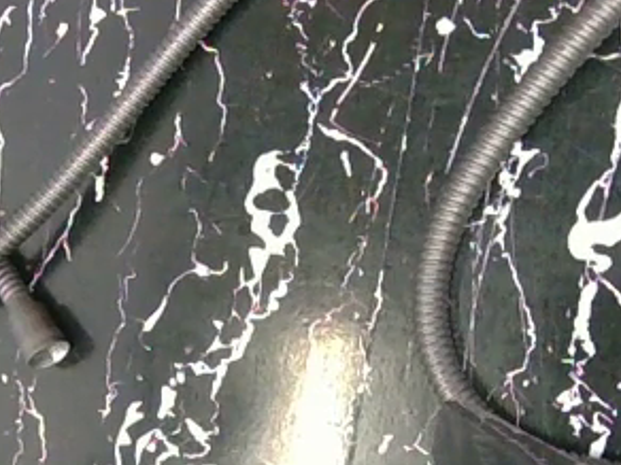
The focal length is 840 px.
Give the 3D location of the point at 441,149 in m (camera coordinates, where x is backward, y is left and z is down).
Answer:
(-0.338, -0.050, -0.032)

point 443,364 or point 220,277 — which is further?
point 220,277

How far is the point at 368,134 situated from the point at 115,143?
0.381ft

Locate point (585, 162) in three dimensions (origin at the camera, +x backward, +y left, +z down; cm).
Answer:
(-31.9, -9.8, -2.5)

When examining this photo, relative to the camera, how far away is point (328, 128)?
1.165ft

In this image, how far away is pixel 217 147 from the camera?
37.2cm

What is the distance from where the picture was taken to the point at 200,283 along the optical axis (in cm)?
36.5

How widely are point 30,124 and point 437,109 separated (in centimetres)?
20.1

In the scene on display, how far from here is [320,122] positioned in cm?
35.7

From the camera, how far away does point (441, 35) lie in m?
0.346

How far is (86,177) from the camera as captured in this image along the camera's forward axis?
0.379 metres

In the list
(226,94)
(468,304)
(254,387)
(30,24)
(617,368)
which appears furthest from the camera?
(30,24)

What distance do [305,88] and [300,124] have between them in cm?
1.5

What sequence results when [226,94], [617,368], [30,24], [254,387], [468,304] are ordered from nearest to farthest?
[617,368] → [468,304] → [254,387] → [226,94] → [30,24]

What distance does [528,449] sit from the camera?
0.121 meters

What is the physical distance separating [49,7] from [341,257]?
0.203m

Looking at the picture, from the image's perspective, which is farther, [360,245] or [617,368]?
[360,245]

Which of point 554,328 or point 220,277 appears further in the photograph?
point 220,277

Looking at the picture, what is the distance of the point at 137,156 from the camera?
386 millimetres

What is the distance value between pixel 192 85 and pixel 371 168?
0.094 meters

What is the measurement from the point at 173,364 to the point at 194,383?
0.014 m

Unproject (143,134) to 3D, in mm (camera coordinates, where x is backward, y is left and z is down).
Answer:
(-387, 78, -45)

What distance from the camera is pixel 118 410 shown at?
36.9 cm
